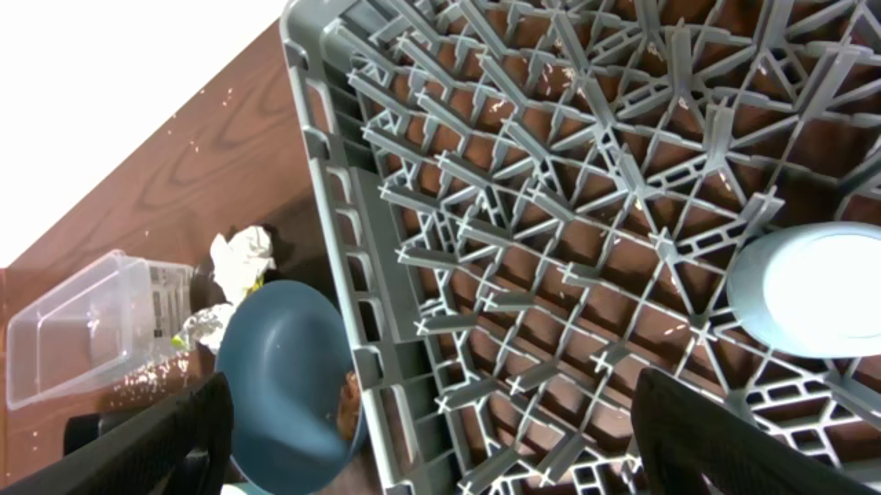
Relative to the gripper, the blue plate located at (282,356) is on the left.
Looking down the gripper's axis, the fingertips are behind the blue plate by 12.7 inches.
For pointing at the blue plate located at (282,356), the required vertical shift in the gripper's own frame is down.
